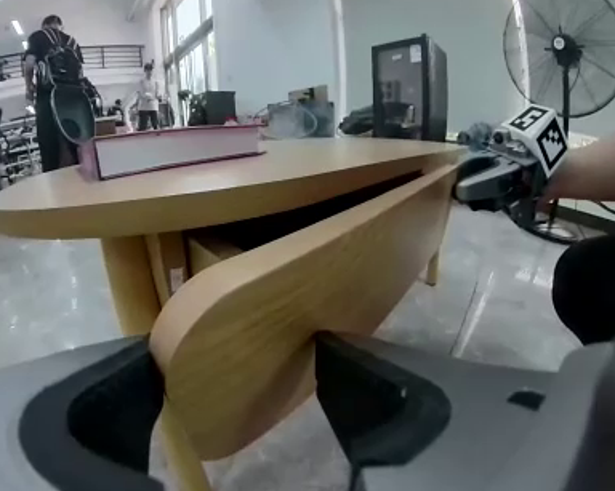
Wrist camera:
Query: Checking: how far is pixel [295, 167] from pixel [56, 253], in meters?
Result: 1.414 m.
Query: From this vantage point, how far off is pixel [433, 319], in meters?
Result: 0.690 m.
Query: Please report the distance between the lens and pixel [23, 304]. Use meters.
Result: 0.474 m.
Query: In this picture, how far from the camera is pixel [317, 8], in meters?
Result: 2.009 m.
Query: the depth at pixel [244, 61], in meters?
Result: 2.969 m.
Query: Find the real distance, not the image one, between pixel [414, 98] and pixel [317, 8]. Use meters.
Result: 1.896 m.
Query: Relative to pixel [56, 253], how far back does pixel [414, 98] sit, in meters?
Result: 0.516 m.
Query: Please report the distance between the lens and pixel [295, 167]. Use meters.
Result: 0.142 m.
